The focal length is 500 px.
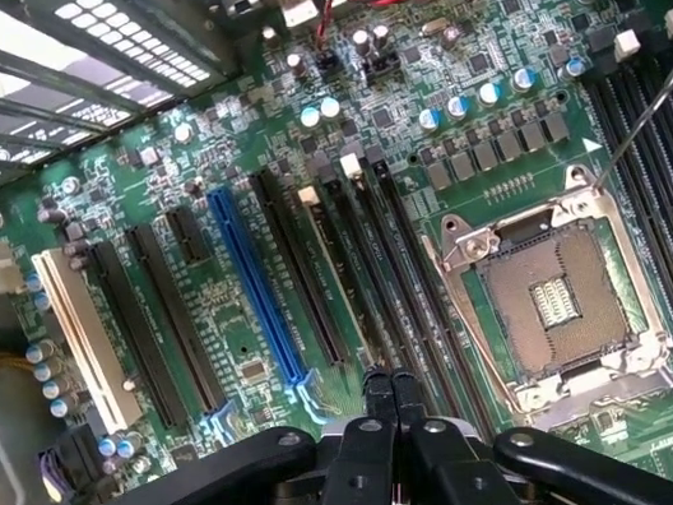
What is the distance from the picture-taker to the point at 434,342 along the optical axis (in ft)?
0.718

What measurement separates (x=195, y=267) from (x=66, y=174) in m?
0.073

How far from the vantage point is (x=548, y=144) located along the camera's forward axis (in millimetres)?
207

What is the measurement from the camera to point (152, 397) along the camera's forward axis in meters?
0.228

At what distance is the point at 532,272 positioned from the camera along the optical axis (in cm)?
21.1

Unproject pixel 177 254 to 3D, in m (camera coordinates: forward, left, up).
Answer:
(0.229, 0.072, -0.001)

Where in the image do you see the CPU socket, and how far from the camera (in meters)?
(557, 304), 0.212 meters

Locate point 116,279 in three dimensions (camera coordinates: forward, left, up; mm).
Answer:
(226, 98, -12)

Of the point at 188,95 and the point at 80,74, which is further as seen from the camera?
the point at 188,95

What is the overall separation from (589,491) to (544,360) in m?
0.134

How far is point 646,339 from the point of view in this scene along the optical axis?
20.9cm

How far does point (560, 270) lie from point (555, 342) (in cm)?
3.1

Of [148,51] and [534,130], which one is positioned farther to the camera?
[534,130]

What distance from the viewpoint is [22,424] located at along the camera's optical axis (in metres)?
0.227

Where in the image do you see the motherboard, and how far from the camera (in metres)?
[363,186], 0.212 metres

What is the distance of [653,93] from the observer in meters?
0.195

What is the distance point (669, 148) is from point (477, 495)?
18.1 centimetres

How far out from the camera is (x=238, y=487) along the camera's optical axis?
9.0 centimetres
